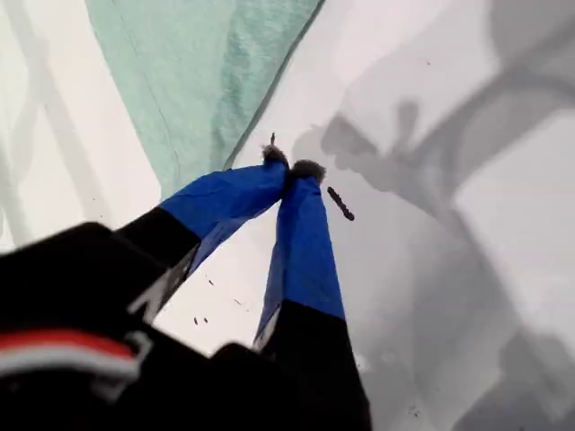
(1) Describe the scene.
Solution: A gripper with blue-covered fingers and dark, worn tips reaches down over a white surface. A pale green cloth lies at the upper left, and dark marks or bits are scattered around. Grey shadows fall across the right side.
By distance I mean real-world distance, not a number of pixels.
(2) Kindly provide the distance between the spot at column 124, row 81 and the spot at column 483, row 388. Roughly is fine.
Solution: 9 inches.
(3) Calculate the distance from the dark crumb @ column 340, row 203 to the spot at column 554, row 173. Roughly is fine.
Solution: 3 inches.
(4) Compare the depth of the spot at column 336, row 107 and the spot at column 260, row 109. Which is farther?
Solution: The spot at column 260, row 109.
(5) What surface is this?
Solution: A plain white surface
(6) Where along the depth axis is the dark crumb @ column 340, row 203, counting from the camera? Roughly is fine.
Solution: 7 inches.
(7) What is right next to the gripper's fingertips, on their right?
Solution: A short, dark, elongated mark or bit
